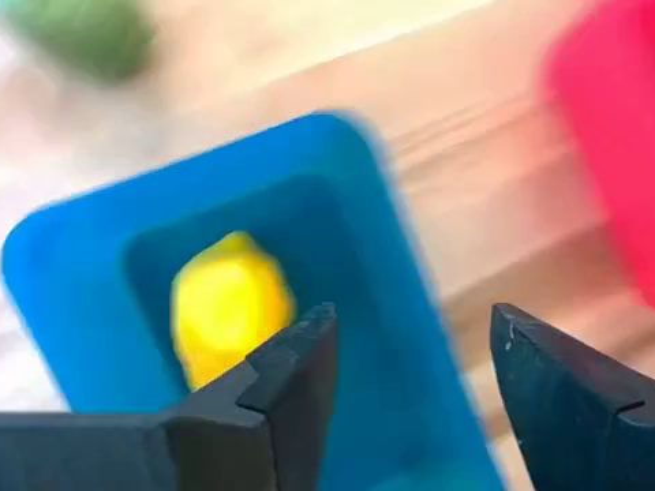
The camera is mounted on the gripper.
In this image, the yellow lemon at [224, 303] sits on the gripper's left.
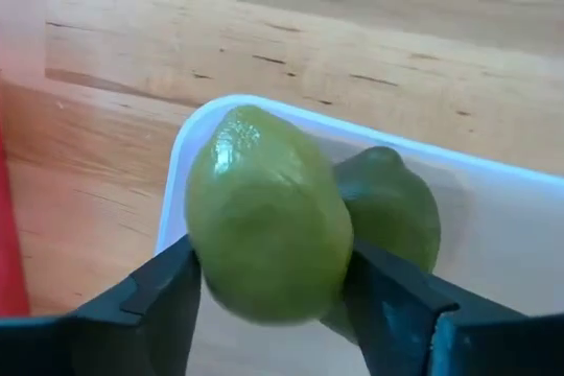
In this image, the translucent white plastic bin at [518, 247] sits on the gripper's right.
